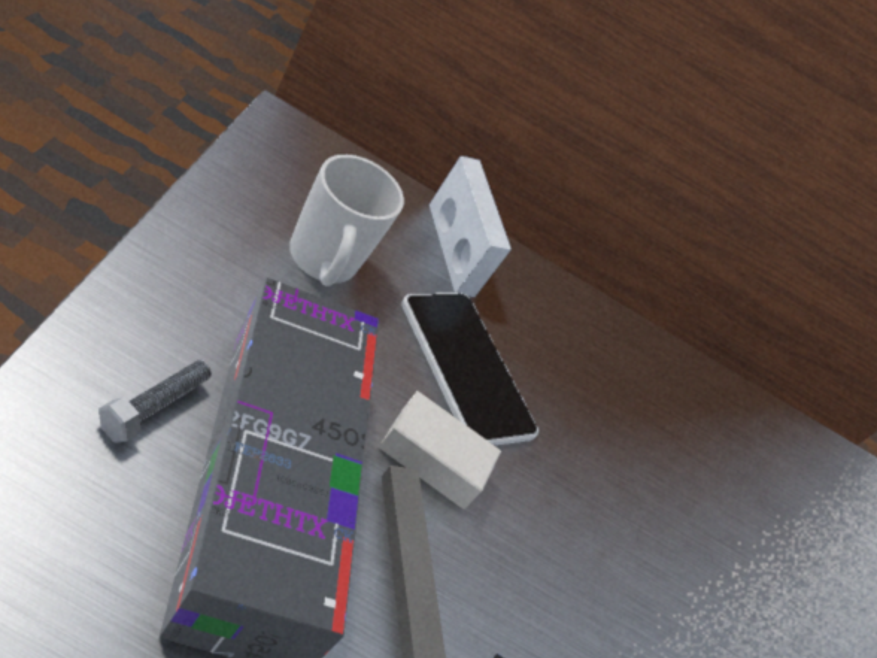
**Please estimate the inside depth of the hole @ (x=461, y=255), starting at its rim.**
9 mm

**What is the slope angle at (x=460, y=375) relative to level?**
0 degrees

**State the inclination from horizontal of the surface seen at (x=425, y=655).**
0 degrees

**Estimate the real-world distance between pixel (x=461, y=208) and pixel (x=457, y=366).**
158 mm

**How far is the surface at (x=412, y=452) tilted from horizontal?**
89 degrees

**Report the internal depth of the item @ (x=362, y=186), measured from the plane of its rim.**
79 mm

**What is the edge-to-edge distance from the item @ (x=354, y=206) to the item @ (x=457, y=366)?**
45 mm

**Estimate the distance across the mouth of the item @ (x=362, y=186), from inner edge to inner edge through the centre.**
65 mm

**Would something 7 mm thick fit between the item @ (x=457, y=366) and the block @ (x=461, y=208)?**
no

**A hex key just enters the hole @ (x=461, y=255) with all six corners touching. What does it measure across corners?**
32 mm

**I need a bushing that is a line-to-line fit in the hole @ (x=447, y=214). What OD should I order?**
32 mm

